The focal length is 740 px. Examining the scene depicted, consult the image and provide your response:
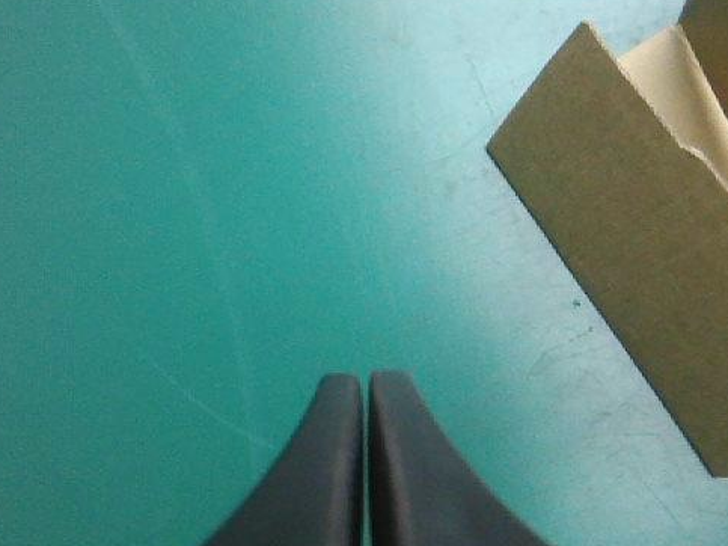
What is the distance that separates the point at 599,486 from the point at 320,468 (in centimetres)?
28.4

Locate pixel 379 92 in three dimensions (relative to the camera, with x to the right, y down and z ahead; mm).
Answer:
(8, -91, 372)

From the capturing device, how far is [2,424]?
38.4 cm

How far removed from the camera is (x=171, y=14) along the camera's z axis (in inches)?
15.40

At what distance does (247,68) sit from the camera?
38.2 centimetres

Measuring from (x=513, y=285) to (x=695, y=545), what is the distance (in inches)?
5.27

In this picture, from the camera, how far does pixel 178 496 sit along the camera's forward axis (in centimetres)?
36.8

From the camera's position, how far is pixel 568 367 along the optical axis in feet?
1.138

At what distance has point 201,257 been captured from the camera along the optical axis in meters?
0.377

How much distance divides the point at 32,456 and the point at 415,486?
0.349 meters

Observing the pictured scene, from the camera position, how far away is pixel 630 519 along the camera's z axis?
13.28 inches

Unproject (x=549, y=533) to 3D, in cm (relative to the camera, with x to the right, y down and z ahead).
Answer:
(8.2, 11.5, 34.2)

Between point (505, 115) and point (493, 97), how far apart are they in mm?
11

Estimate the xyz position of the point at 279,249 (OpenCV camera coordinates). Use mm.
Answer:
(-42, -12, 371)

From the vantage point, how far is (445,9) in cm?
37.0

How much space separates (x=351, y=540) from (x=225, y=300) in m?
0.297

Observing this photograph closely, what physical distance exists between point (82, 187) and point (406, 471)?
1.132ft

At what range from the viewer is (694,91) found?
1.148 feet
